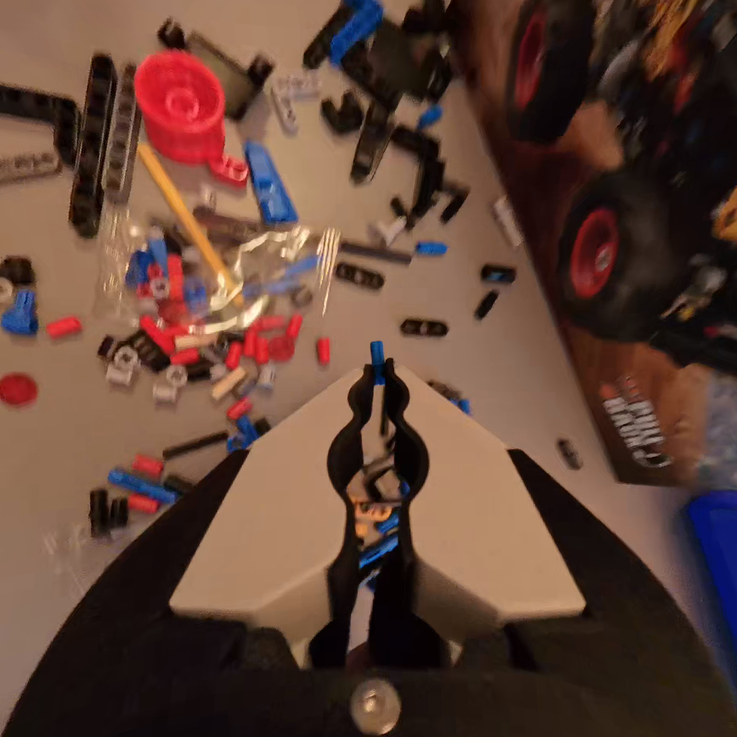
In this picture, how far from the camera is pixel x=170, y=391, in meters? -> 0.163 m.
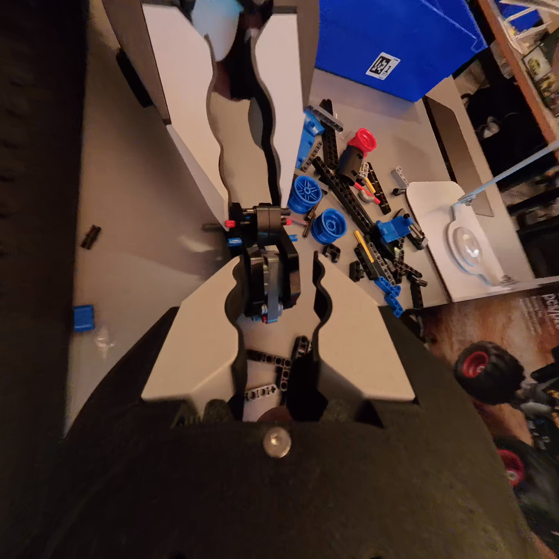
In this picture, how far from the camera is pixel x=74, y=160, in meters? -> 0.154 m.
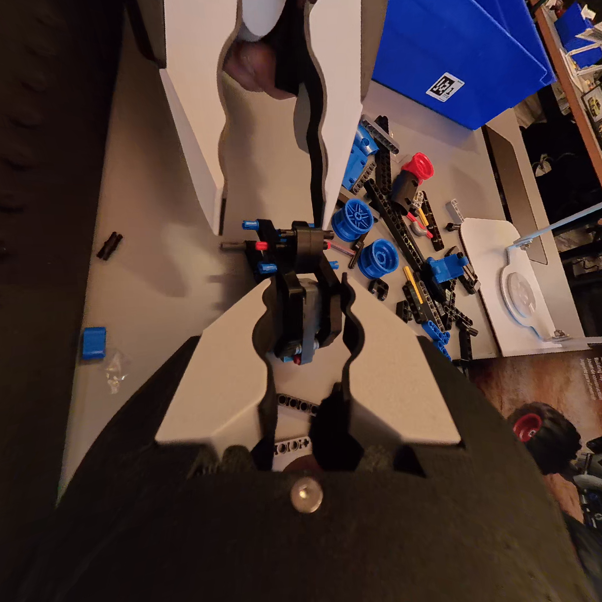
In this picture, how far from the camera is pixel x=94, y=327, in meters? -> 0.140 m.
